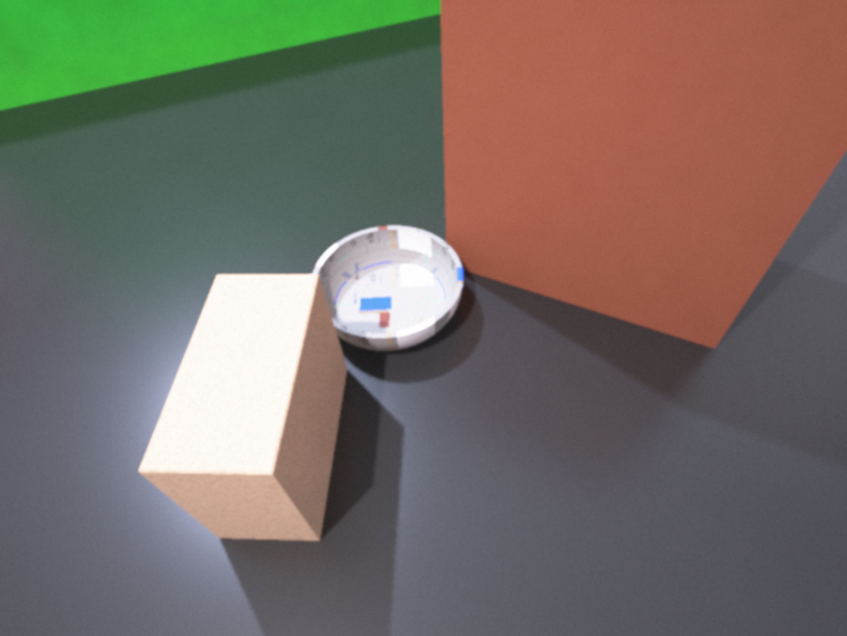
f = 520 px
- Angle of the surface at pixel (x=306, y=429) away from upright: 0°
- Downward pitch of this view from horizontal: 51°
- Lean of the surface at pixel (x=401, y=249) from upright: 24°
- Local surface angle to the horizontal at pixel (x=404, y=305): 0°
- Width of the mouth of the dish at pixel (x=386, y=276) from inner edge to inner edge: 89 mm
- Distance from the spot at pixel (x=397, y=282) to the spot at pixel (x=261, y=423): 171 mm
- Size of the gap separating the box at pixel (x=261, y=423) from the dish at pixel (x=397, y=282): 8 mm
